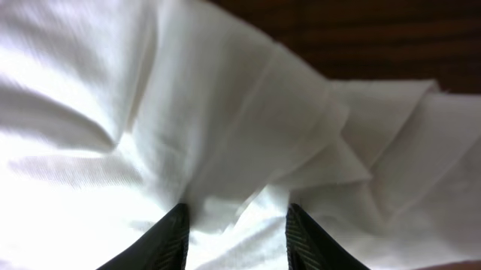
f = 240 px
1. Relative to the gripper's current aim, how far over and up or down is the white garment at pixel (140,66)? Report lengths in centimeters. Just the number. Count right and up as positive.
-3, 6
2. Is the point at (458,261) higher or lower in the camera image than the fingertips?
lower
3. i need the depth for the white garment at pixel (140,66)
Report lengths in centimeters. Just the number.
9
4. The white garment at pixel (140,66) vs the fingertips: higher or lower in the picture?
higher
